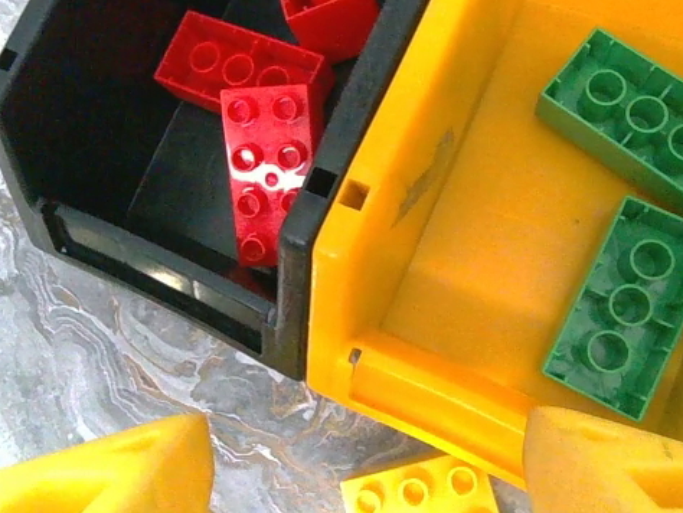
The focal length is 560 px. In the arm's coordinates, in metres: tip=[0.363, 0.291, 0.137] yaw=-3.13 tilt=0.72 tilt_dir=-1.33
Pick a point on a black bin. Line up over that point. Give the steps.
Black bin: at (74, 9)
Spot straight below the gripper: (419, 410)
Gap right in the picture ≈ -0.103 m
Gap up in the picture ≈ 0.127 m
Picture right, in the arm's axes = (cos(yaw), sin(yaw)) = (cos(-3.13), sin(-3.13)) = (-1.000, -0.012)
Picture up, in the arm's axes = (-sin(yaw), cos(yaw)) = (0.012, -1.000)
Move = gap right × picture right + gap up × picture up = -0.103 × (-1.000, -0.012) + 0.127 × (0.012, -1.000) = (0.105, -0.126) m
New position = tip + move = (0.363, 0.291) + (0.105, -0.126) = (0.468, 0.165) m
Distance to move = √(0.105² + (-0.126)²) = 0.164 m
Lined up before moving (within 0.02 m)? 0.164 ≥ 0.02, so no
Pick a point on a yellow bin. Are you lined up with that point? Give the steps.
Yellow bin: at (505, 241)
Spot straight below the gripper: (419, 410)
Gap right in the picture ≈ 0.030 m
Gap up in the picture ≈ 0.057 m
Picture right, in the arm's axes = (cos(yaw), sin(yaw)) = (cos(-3.13), sin(-3.13)) = (-1.000, -0.012)
Picture up, in the arm's axes = (-sin(yaw), cos(yaw)) = (0.012, -1.000)
Move = gap right × picture right + gap up × picture up = 0.030 × (-1.000, -0.012) + 0.057 × (0.012, -1.000) = (-0.029, -0.057) m
New position = tip + move = (0.363, 0.291) + (-0.029, -0.057) = (0.334, 0.234) m
Distance to move = √((-0.029)² + (-0.057)²) = 0.064 m
Lined up (within 0.02 m)? 0.064 ≥ 0.02, so no
